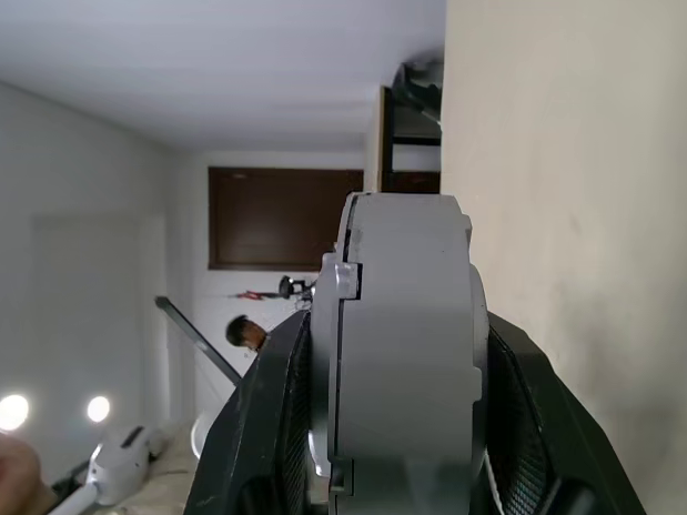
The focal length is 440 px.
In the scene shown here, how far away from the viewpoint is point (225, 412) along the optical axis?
0.218 feet

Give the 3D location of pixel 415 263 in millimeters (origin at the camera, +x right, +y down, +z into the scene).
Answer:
(13, 1, 81)

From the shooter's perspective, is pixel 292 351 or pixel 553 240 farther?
pixel 553 240

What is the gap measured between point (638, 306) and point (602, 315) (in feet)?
0.09

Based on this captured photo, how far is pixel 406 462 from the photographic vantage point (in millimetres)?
72

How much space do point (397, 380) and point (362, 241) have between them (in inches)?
1.08

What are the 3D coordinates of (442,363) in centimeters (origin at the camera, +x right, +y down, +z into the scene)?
(1.6, 1.8, 7.3)

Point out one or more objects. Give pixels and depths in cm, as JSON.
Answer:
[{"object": "motor housing", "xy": [404, 360], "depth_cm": 7.3}]

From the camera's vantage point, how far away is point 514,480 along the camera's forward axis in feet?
0.22

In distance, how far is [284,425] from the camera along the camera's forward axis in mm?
64

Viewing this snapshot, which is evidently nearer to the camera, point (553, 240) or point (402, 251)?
point (402, 251)

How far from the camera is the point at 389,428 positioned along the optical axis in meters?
0.07

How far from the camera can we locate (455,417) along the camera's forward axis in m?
0.07

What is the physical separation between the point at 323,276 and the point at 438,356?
0.03 metres

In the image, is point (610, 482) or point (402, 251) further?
point (402, 251)

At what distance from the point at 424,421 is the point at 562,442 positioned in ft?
0.07

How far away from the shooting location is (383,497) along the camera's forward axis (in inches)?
2.89

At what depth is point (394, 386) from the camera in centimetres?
7.2
